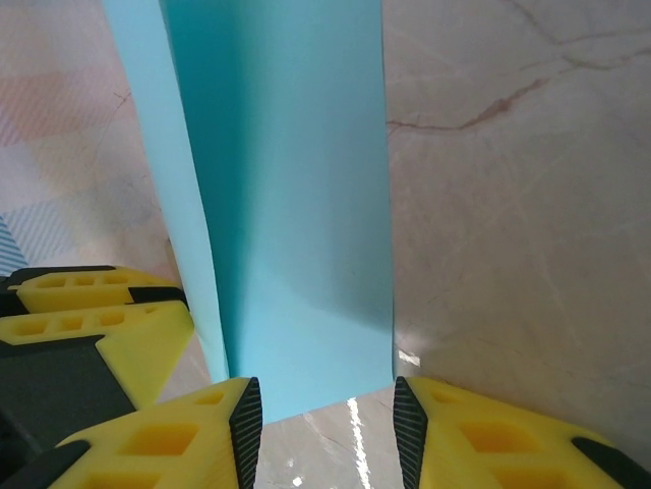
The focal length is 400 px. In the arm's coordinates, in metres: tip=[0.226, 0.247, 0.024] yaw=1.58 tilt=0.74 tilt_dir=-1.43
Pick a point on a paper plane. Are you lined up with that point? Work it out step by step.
Paper plane: pixel (295, 204)
Where the gripper would land, going straight down: (368, 357)
Offset right in the picture ≈ -0.024 m
Offset up in the picture ≈ 0.036 m
Picture right, in the arm's axes = (cos(yaw), sin(yaw)) = (cos(1.58), sin(1.58)) = (-0.009, 1.000)
Picture up, in the arm's axes = (-sin(yaw), cos(yaw)) = (-1.000, -0.009)
Move = offset right × picture right + offset up × picture up = -0.024 × (-0.009, 1.000) + 0.036 × (-1.000, -0.009) = (-0.036, -0.024) m
New position = tip + move = (0.226, 0.247) + (-0.036, -0.024) = (0.190, 0.223) m
Length of the move = √((-0.036)² + (-0.024)²) = 0.043 m
Lined up (within 0.02 m)? 0.043 ≥ 0.02, so no
